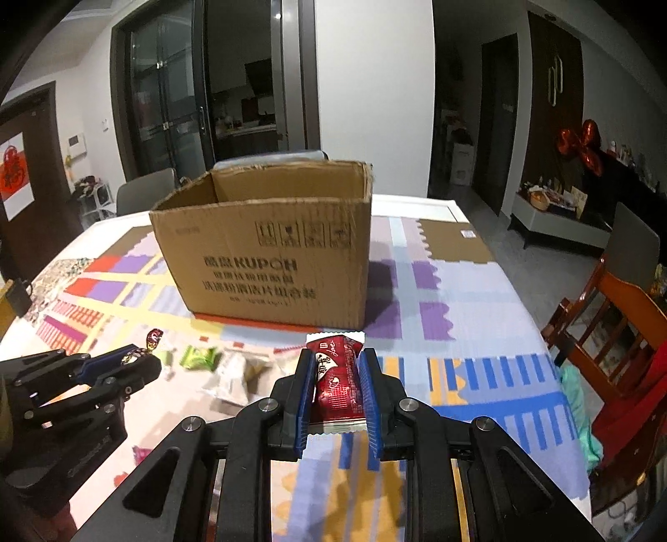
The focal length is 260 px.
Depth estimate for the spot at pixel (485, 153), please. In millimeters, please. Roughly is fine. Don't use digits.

Two thousand five hundred three millimetres.

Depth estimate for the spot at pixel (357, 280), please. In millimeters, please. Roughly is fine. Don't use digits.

Two hundred thirty-six millimetres.

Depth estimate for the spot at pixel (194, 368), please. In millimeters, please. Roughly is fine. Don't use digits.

Two hundred forty-four millimetres.

